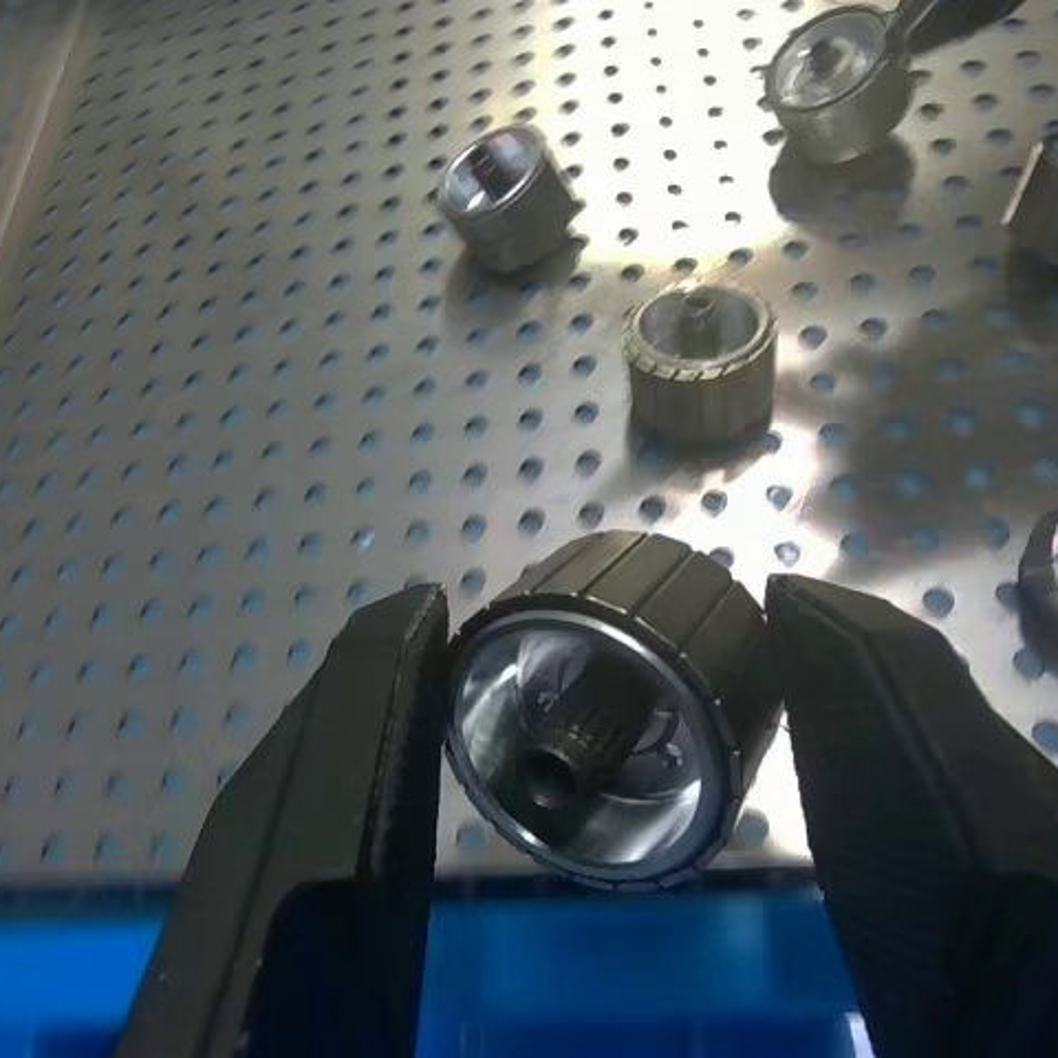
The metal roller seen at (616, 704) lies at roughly 91 millimetres from the camera.
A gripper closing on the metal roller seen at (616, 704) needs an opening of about 33 millimetres.
